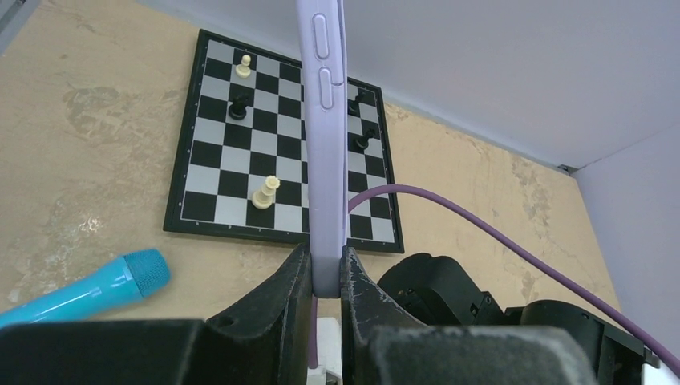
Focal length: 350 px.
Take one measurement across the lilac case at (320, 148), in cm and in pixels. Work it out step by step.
Real size ≈ 1.2 cm
Opposite edges: (307, 149), (346, 147)
Size in the image = √((346 - 307)² + (149 - 147)²) = 39 px
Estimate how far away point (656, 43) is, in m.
0.574
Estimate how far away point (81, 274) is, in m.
0.333
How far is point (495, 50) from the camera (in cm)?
59.0
